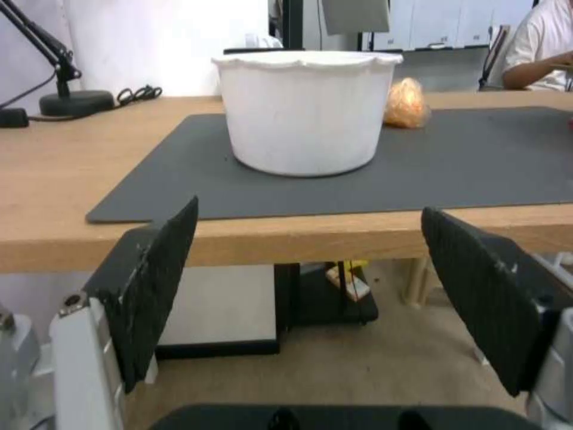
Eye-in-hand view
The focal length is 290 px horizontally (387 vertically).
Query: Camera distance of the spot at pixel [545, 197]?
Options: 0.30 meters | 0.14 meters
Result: 0.30 meters
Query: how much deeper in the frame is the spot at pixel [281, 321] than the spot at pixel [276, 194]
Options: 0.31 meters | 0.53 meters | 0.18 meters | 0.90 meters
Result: 0.90 meters
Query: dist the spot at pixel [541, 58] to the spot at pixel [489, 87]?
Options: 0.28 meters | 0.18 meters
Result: 0.28 meters
